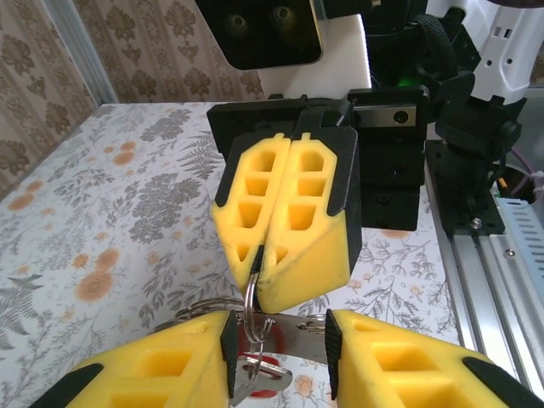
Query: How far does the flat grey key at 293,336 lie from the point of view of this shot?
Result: 11.8cm.
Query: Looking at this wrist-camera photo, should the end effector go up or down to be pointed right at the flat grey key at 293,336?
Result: Down.
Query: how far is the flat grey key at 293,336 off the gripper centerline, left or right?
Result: Right: 0.5cm.
